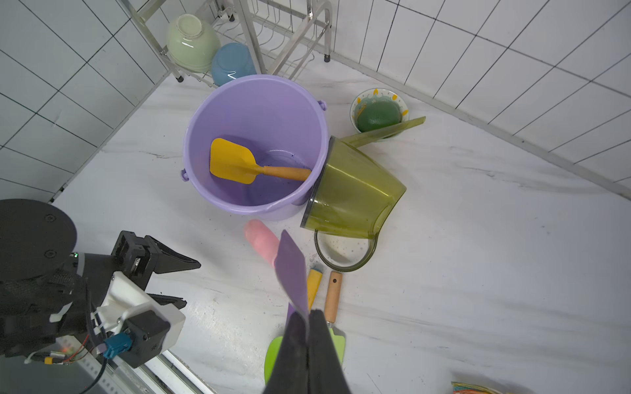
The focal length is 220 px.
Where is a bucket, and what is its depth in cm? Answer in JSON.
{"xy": [261, 111], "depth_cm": 40.2}
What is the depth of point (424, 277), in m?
0.42
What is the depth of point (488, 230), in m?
0.44
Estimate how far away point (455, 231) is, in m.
0.44
